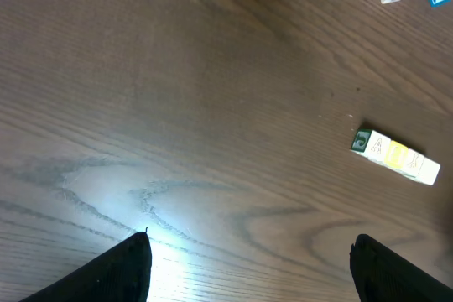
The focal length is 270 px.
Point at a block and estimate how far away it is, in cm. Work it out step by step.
Pixel: (370, 145)
Edge pixels: (365, 156), (377, 132)
Size in pixels = √((377 − 365)² + (156 − 132)²) = 27 px
True size ≈ 3.2 cm
Distance = focal length × true size ÷ size in pixels = 270 × 3.2 ÷ 27 = 32.0 cm
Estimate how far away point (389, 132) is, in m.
0.369
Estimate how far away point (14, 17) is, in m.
0.246
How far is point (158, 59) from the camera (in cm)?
28.3
